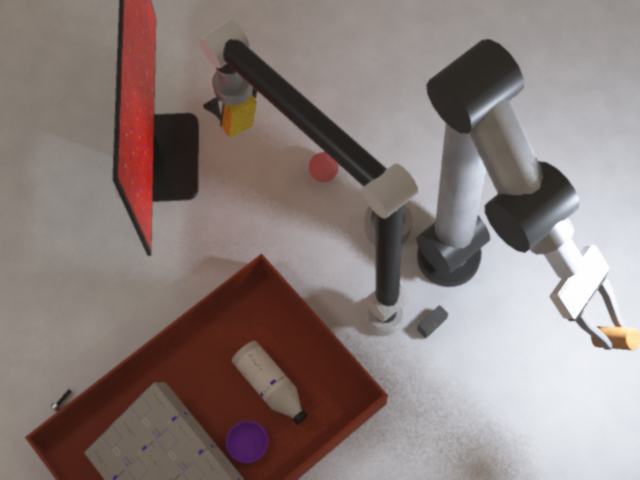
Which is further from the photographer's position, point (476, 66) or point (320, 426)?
point (320, 426)

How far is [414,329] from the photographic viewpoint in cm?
220.8

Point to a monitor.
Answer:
(137, 127)

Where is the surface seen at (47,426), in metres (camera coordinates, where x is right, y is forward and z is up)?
(-0.542, 2.082, -0.371)

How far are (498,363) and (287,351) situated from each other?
440 mm

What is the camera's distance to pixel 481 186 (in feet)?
6.307

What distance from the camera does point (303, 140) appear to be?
2.387 meters

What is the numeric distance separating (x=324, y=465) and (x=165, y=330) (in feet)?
1.386

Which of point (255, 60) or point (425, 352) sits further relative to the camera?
point (425, 352)

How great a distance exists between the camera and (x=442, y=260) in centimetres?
212.9

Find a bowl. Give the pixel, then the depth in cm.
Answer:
[246,441], 211.7 cm

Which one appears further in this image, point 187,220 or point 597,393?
point 187,220

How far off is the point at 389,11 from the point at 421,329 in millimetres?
811

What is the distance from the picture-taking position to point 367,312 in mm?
2189

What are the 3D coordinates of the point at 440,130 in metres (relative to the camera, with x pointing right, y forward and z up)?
(0.275, 2.390, 0.250)

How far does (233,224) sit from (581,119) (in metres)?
0.829

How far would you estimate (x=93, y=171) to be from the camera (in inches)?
93.17

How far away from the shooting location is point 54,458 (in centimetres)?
211.5

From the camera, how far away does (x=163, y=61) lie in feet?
8.120
